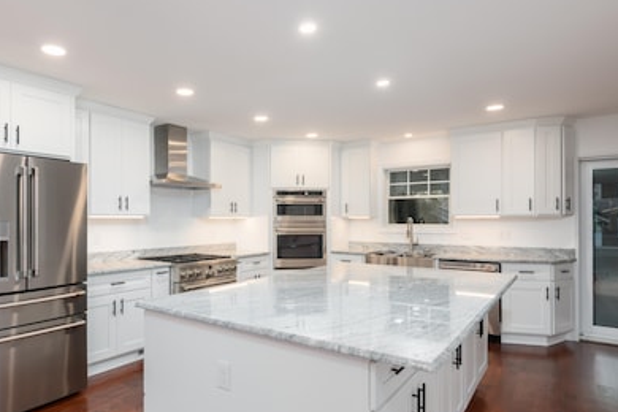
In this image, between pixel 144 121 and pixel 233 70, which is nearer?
pixel 233 70

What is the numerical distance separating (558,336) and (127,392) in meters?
4.45

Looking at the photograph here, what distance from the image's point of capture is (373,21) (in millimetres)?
2521

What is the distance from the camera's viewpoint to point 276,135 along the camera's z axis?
567 centimetres

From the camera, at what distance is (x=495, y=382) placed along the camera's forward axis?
12.5ft

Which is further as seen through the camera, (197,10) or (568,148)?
(568,148)

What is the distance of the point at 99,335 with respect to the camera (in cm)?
345

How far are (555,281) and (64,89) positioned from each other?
16.7 ft

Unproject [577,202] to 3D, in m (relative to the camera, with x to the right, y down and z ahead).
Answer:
(2.92, -0.04, 5.33)

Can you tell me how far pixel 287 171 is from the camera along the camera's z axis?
591cm

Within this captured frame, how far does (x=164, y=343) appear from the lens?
2111 mm

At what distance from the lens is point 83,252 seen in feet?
10.3

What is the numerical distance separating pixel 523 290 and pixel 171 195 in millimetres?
4057

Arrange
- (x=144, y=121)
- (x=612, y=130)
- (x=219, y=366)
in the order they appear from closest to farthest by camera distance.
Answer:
1. (x=219, y=366)
2. (x=144, y=121)
3. (x=612, y=130)

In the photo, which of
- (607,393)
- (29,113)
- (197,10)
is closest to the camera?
(197,10)

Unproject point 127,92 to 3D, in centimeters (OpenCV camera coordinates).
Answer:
(-160, -99, 362)

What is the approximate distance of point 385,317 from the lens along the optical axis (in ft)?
6.46

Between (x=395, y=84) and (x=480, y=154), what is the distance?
215 cm

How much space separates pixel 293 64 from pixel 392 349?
2237mm

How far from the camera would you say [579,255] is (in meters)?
5.32

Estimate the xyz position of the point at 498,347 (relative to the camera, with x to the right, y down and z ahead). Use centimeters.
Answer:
(194, 150, 488)

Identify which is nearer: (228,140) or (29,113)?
(29,113)

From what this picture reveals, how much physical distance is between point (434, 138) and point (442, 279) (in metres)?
3.13
